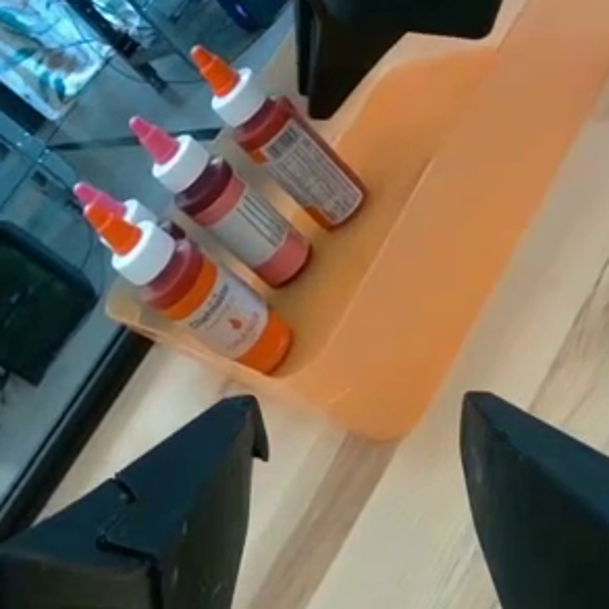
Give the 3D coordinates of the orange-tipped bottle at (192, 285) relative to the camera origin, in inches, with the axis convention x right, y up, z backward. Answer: (-1.9, 0.4, -12.0)
